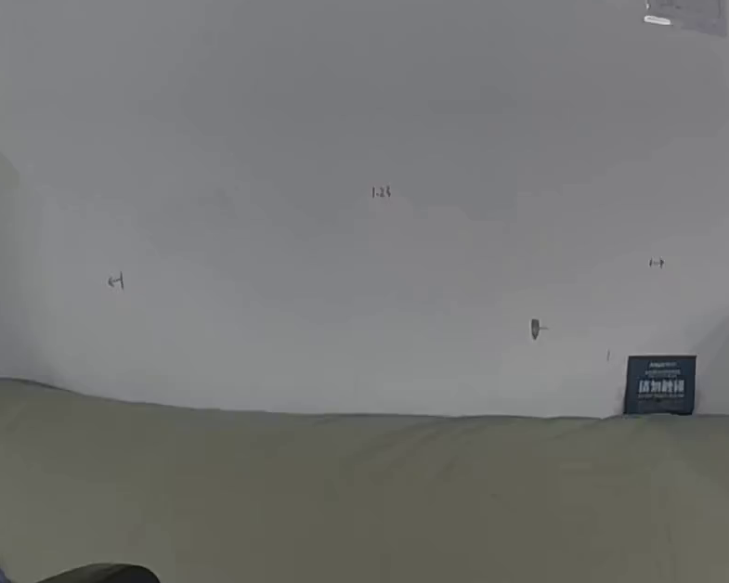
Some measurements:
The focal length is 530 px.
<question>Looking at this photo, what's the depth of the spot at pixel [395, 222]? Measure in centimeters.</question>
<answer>Approximately 110.3 cm.</answer>
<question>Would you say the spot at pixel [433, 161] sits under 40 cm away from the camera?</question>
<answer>no</answer>
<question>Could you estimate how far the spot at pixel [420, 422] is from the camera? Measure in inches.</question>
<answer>That's 40.7 in.</answer>
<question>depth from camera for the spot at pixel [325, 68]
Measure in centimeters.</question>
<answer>Approximately 107.8 cm.</answer>
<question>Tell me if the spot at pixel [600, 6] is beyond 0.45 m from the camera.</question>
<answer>yes</answer>
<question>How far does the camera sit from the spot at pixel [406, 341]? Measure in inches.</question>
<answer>Roughly 44.5 in.</answer>
